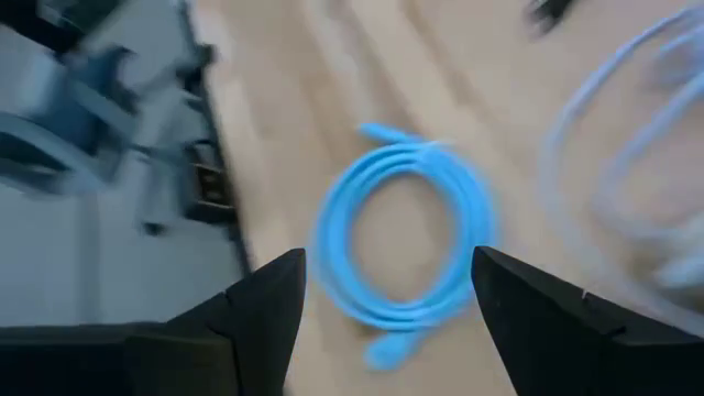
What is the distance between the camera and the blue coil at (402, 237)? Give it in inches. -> Approximately 10.6 in
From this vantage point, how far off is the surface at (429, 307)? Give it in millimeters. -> Approximately 239 mm
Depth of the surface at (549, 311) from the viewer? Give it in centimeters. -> Approximately 7.0 cm
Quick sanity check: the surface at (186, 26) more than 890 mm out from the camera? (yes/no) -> No
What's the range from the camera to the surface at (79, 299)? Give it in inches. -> Approximately 67.6 in
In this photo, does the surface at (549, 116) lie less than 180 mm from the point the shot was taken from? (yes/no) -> No
